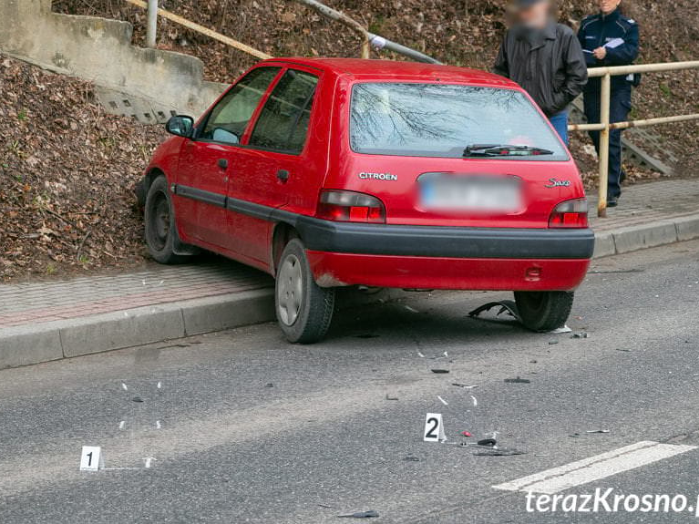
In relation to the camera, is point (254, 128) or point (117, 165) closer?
point (254, 128)

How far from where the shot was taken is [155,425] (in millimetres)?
11091

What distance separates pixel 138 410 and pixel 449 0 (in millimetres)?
23481

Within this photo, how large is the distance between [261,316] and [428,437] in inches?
214

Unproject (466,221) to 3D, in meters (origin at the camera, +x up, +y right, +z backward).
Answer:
(0.23, 0.68, -13.80)

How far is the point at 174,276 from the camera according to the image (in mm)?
17226

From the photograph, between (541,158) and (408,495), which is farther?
(541,158)

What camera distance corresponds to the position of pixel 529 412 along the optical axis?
37.7 feet

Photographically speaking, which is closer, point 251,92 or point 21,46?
point 251,92

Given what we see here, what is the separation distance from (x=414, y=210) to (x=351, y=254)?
1.53ft

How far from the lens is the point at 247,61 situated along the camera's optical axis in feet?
93.2

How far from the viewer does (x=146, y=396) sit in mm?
12111

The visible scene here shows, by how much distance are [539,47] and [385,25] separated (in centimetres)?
1309

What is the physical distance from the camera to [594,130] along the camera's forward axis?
23.2 meters

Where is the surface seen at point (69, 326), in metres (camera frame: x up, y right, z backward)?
(-0.38, -1.64, -13.87)

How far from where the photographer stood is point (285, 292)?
14653mm

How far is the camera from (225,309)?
15505 millimetres

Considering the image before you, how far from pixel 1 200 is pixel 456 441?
8.48 meters

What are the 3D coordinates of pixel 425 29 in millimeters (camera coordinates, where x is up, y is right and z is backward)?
(3298, 1073, -33653)

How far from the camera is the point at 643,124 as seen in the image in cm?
2370

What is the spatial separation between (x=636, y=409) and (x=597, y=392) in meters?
0.71

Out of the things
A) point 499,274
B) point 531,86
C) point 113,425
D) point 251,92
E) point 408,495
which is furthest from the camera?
point 531,86

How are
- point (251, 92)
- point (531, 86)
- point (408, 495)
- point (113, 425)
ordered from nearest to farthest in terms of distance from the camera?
point (408, 495), point (113, 425), point (251, 92), point (531, 86)
